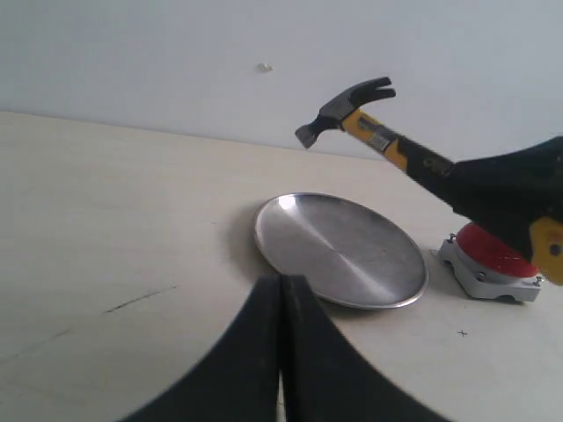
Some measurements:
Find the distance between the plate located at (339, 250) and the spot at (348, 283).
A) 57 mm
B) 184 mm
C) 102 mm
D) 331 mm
A)
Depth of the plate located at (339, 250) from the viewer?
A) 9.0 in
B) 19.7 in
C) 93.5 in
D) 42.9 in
B)
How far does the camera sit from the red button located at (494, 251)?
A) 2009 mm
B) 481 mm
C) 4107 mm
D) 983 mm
B)
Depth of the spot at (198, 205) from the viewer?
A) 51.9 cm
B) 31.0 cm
A)
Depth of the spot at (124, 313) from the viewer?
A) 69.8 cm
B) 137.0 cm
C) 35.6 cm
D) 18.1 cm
C)
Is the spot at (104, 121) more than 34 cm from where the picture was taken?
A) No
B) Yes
B)
